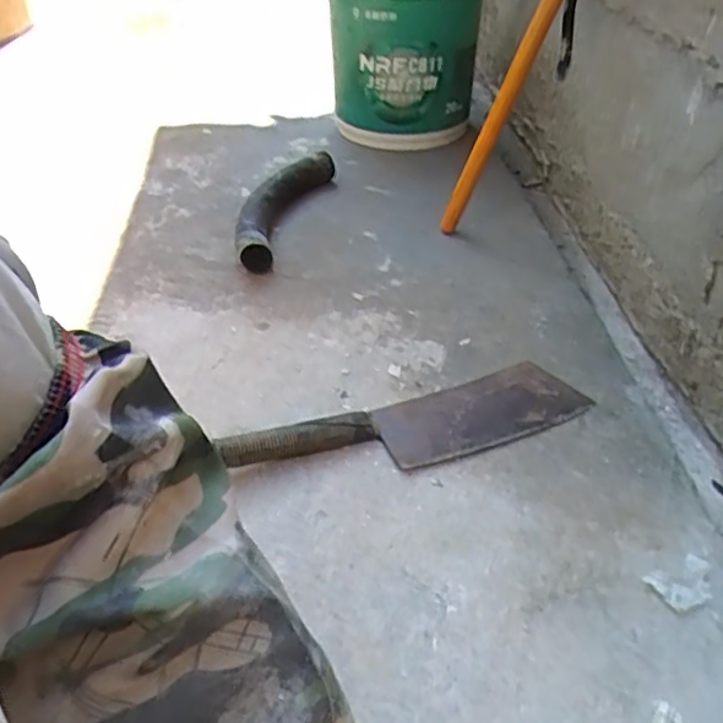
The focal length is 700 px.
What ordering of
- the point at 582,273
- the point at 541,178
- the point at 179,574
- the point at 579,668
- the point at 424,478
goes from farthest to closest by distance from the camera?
the point at 541,178 → the point at 582,273 → the point at 424,478 → the point at 579,668 → the point at 179,574

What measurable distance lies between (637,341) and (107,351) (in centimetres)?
74.7

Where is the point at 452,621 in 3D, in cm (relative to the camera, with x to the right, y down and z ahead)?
(7.6, 21.6, 58.2)

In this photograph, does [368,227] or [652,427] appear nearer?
[652,427]

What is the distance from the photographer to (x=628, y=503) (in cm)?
67.5

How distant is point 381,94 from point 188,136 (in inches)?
15.54

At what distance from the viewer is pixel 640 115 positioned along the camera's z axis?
32.03 inches

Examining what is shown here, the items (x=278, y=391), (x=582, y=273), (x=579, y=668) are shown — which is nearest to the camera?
(x=579, y=668)

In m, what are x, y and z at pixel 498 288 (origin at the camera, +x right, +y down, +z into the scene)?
(0.187, -0.100, 0.963)

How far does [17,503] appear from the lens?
23.2cm

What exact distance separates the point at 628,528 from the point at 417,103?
0.803m

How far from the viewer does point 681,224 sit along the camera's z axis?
770 mm

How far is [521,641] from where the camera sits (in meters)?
0.566

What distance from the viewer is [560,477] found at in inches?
27.65

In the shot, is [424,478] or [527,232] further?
[527,232]

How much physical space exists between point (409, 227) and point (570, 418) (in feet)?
1.508

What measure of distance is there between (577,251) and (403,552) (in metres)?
0.619

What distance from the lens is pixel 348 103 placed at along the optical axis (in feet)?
4.147

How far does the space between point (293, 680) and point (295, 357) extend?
58.8cm

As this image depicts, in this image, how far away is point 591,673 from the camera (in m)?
0.547

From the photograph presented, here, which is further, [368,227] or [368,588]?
[368,227]

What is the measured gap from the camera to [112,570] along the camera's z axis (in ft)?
0.819

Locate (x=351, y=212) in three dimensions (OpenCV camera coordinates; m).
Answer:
(-0.017, -0.242, 1.144)
